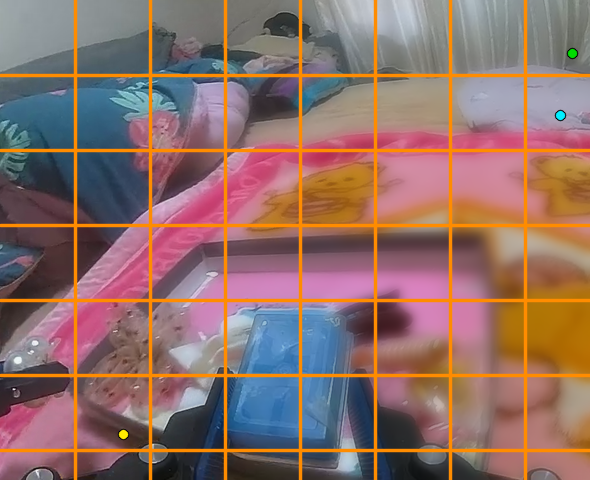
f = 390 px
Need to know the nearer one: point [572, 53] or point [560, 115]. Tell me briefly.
Point [560, 115] is in front.

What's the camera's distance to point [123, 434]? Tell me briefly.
Depth: 24.5 centimeters.

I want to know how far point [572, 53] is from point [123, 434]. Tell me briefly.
Close to 300.7 centimeters.

